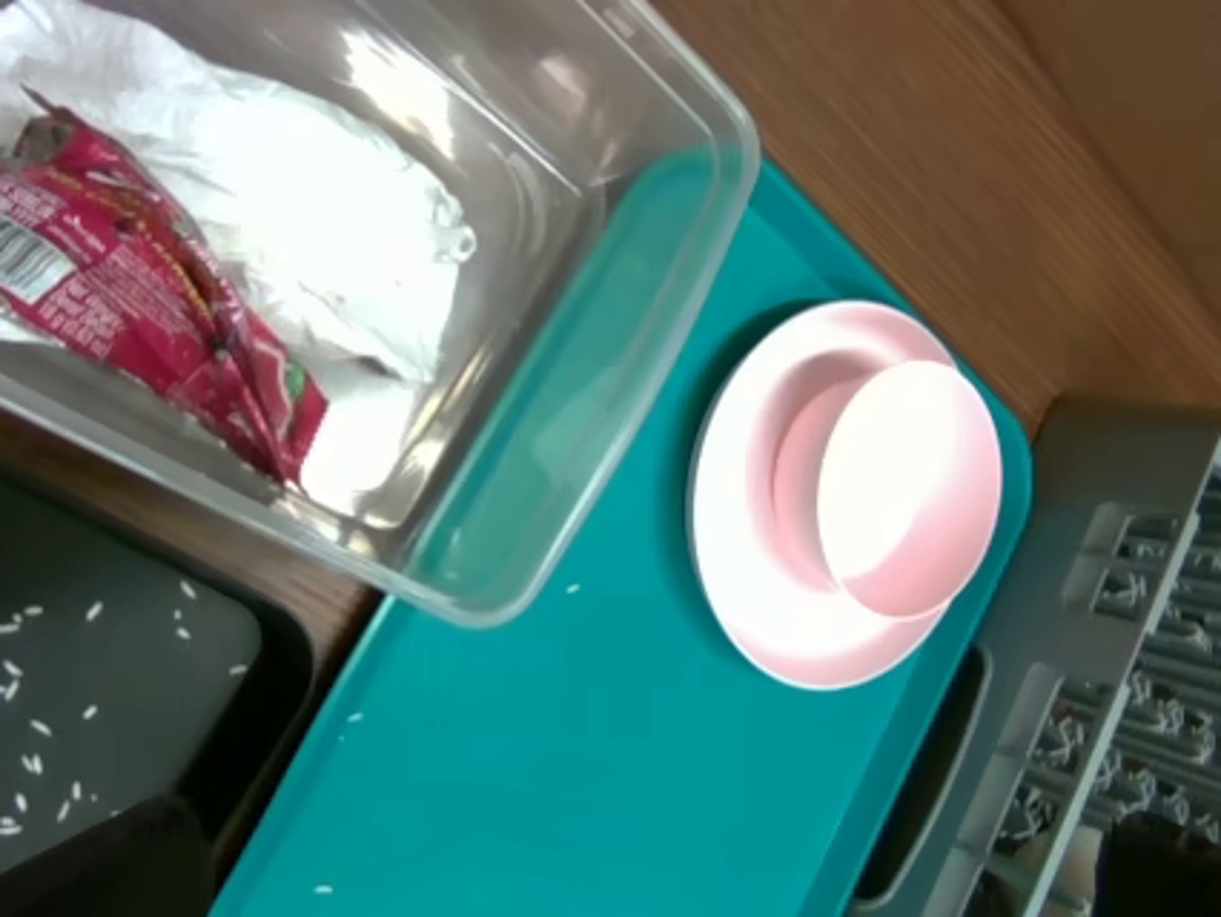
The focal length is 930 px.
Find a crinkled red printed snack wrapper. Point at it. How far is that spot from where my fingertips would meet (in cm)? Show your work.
Where the fingertips would meet: pixel (648, 848), depth ≈ 9.5 cm
Crinkled red printed snack wrapper: pixel (75, 233), depth ≈ 24.6 cm
Forward = object depth - fingertip depth = 24.6 - 9.5 = 15.1 cm
Right of the fingertips ≈ -15.4 cm
Down from the fingertips ≈ -11.0 cm
Total distance = sqrt(forward^2 + right^2 + down^2) = sqrt(15.1^2 + (-15.4)^2 + (-11.0)^2) = 24.2 cm
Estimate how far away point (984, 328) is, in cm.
51.9
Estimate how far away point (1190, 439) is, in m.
0.485
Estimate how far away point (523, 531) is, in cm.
29.6
